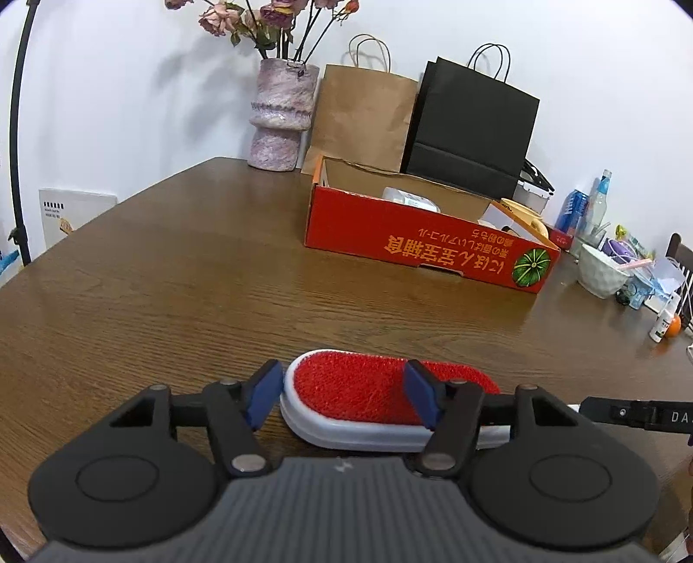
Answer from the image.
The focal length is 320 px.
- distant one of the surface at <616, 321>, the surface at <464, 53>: the surface at <464, 53>
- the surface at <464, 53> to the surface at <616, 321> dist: 25.9 inches
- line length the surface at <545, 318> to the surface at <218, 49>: 33.8 inches
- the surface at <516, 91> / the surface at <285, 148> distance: 20.4 inches
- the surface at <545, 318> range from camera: 13.3 inches
